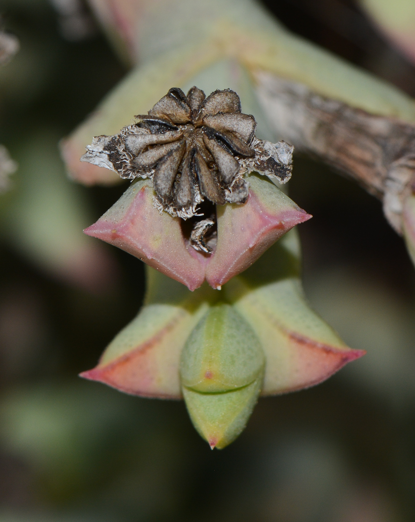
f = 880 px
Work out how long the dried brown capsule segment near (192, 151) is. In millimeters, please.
11

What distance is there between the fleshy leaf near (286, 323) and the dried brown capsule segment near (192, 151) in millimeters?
13

